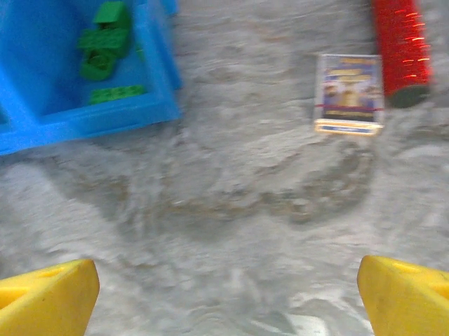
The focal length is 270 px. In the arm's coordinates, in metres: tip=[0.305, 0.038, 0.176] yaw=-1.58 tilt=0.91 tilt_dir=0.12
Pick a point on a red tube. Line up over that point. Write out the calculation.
Red tube: pixel (400, 45)
Going straight down, the gripper lands at: (257, 289)
Offset right in the picture ≈ 0.156 m
Offset up in the picture ≈ 0.215 m
Picture right, in the arm's axes = (cos(yaw), sin(yaw)) = (cos(-1.58), sin(-1.58)) = (-0.009, -1.000)
Picture up, in the arm's axes = (-sin(yaw), cos(yaw)) = (1.000, -0.009)
Move = offset right * picture right + offset up * picture up = 0.156 * (-0.009, -1.000) + 0.215 * (1.000, -0.009) = (0.214, -0.158) m
New position = tip + move = (0.305, 0.038) + (0.214, -0.158) = (0.519, -0.120) m
Distance to move = sqrt(0.214^2 + (-0.158)^2) = 0.266 m
Lined up before moving (within 0.02 m)? 0.266 >= 0.02, so no
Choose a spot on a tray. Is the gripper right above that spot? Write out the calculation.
Tray: pixel (85, 119)
Going straight down, the gripper lands at: (257, 289)
Offset right in the picture ≈ -0.160 m
Offset up in the picture ≈ 0.158 m
Picture right, in the arm's axes = (cos(yaw), sin(yaw)) = (cos(-1.58), sin(-1.58)) = (-0.009, -1.000)
Picture up, in the arm's axes = (-sin(yaw), cos(yaw)) = (1.000, -0.009)
Move = offset right * picture right + offset up * picture up = -0.160 * (-0.009, -1.000) + 0.158 * (1.000, -0.009) = (0.159, 0.159) m
New position = tip + move = (0.305, 0.038) + (0.159, 0.159) = (0.464, 0.197) m
Distance to move = sqrt(0.159^2 + 0.159^2) = 0.225 m
Lined up (within 0.02 m)? 0.225 >= 0.02, so no
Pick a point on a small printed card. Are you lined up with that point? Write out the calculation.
Small printed card: pixel (349, 93)
Going straight down, the gripper lands at: (257, 289)
Offset right in the picture ≈ 0.104 m
Offset up in the picture ≈ 0.178 m
Picture right, in the arm's axes = (cos(yaw), sin(yaw)) = (cos(-1.58), sin(-1.58)) = (-0.009, -1.000)
Picture up, in the arm's axes = (-sin(yaw), cos(yaw)) = (1.000, -0.009)
Move = offset right * picture right + offset up * picture up = 0.104 * (-0.009, -1.000) + 0.178 * (1.000, -0.009) = (0.177, -0.106) m
New position = tip + move = (0.305, 0.038) + (0.177, -0.106) = (0.482, -0.068) m
Distance to move = sqrt(0.177^2 + (-0.106)^2) = 0.206 m
Lined up (within 0.02 m)? 0.206 >= 0.02, so no
